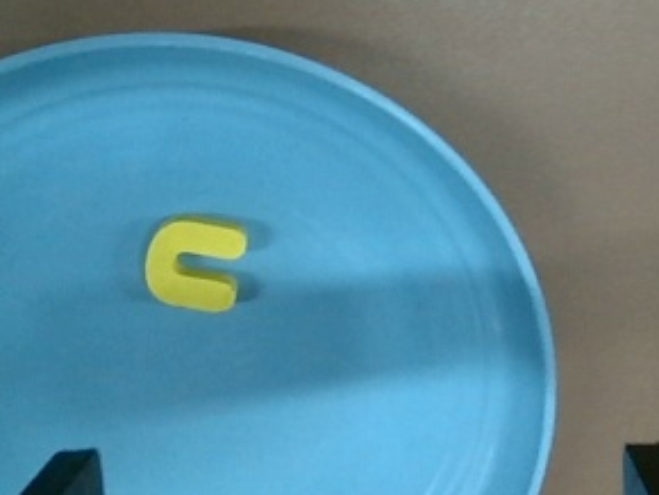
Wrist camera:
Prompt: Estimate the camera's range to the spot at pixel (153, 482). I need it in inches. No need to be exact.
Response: 10

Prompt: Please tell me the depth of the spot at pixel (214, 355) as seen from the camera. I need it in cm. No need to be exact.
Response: 25

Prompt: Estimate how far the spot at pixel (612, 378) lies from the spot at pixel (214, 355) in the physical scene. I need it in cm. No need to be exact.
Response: 11

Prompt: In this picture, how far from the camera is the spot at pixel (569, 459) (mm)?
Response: 267

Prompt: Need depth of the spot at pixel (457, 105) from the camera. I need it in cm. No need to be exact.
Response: 23

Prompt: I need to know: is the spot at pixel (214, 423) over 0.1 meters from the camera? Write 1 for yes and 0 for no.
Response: 1

